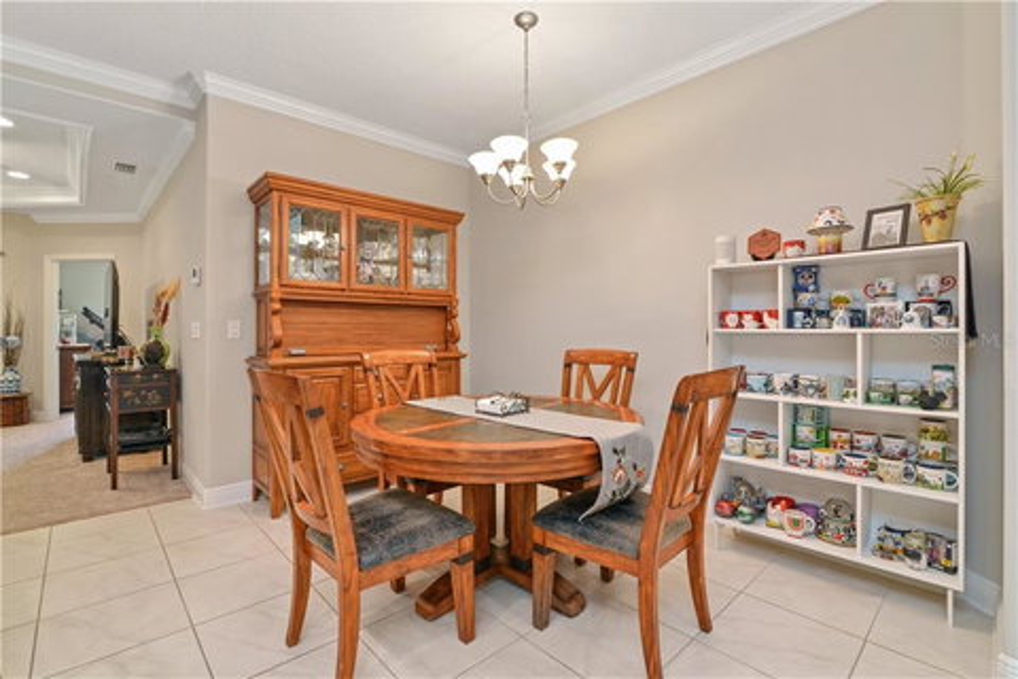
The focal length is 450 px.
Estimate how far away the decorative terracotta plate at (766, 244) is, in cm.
233.1
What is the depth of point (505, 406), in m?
2.16
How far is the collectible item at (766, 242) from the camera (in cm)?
233.1
